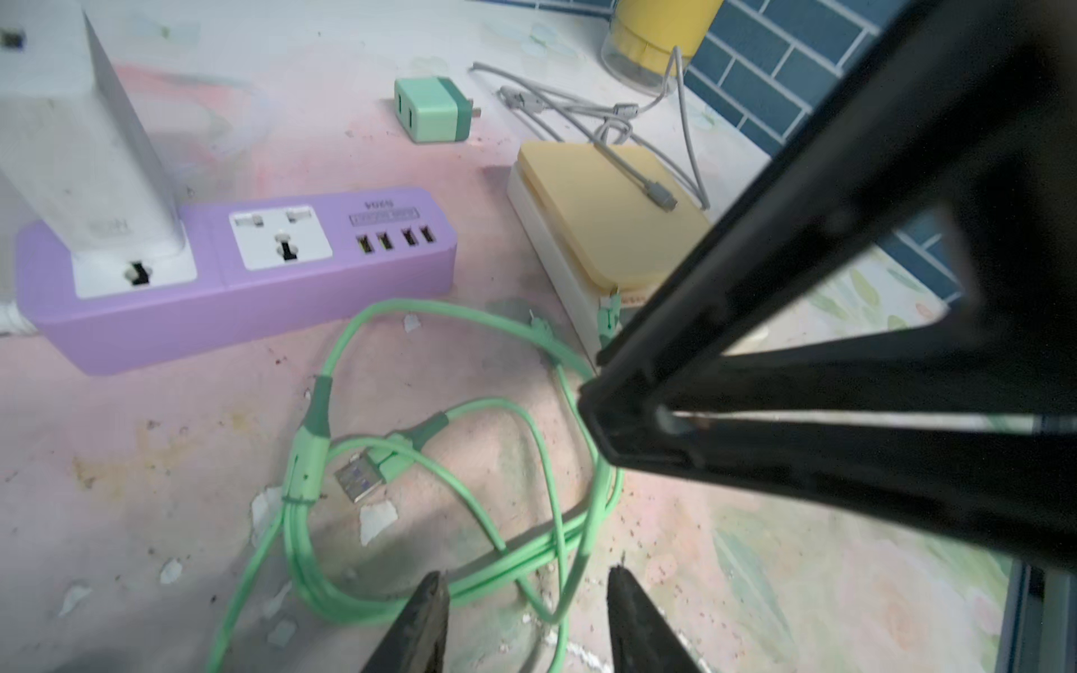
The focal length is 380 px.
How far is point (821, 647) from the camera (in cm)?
17.6
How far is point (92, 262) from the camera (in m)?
0.13
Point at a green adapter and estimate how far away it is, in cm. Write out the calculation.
Location: (435, 113)
Endpoints: (396, 111), (478, 108)
Apparent size = √((478 - 396)² + (111 - 108)²) = 82 px
Physical size ≈ 6.1 cm
Depth = focal length · physical size / apparent size = 380 · 6.1 / 82 = 28.3 cm
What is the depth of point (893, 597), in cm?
20.3
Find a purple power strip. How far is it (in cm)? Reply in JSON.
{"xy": [129, 330], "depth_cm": 13.6}
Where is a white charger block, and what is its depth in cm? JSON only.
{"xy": [80, 162], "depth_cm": 11.4}
